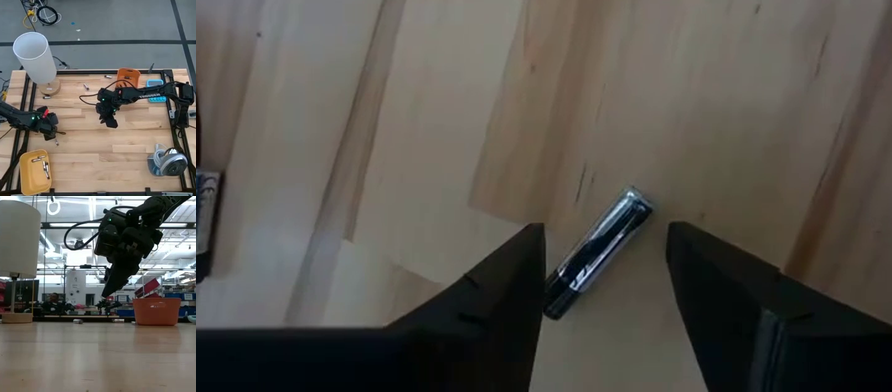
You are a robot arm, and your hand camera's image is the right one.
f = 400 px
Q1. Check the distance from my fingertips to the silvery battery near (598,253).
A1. 0.2 inches

